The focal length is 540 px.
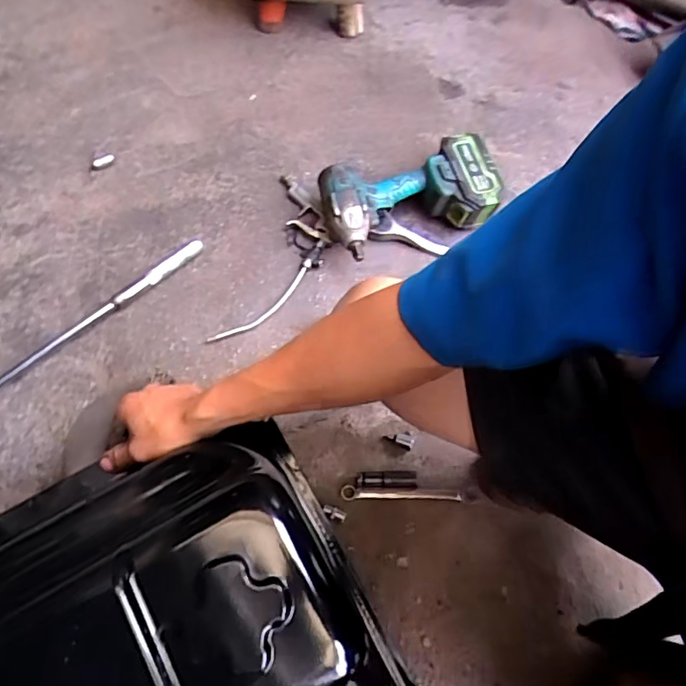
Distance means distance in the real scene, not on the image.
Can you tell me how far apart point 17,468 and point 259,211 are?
0.484 m

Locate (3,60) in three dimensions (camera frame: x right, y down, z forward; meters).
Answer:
(-0.606, -0.504, 0.944)

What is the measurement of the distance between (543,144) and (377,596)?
2.486 ft

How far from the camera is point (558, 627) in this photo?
66.7 centimetres

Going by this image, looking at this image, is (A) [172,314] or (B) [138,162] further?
(B) [138,162]

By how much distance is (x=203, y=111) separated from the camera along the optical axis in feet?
3.029

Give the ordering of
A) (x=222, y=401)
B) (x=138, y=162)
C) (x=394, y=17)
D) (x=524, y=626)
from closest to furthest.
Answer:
1. (x=222, y=401)
2. (x=524, y=626)
3. (x=138, y=162)
4. (x=394, y=17)

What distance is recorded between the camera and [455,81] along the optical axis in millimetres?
953

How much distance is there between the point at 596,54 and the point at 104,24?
0.920 m

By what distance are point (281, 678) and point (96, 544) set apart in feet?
0.552

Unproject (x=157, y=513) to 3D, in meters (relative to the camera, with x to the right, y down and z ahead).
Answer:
(-0.144, 0.132, 0.419)

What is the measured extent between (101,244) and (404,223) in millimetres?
455

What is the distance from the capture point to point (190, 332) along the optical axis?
2.458 feet

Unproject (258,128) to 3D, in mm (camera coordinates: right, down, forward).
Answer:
(-146, -367, 911)

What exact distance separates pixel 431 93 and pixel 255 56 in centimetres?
32.5

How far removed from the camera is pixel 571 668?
2.119 ft

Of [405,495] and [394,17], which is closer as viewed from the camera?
[405,495]

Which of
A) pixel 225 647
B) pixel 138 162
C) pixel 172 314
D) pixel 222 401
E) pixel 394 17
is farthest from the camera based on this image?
pixel 394 17

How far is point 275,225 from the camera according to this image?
811 millimetres

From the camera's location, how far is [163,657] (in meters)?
0.355

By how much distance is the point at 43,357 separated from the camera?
724 millimetres

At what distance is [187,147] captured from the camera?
0.885m

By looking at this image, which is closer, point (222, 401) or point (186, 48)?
point (222, 401)
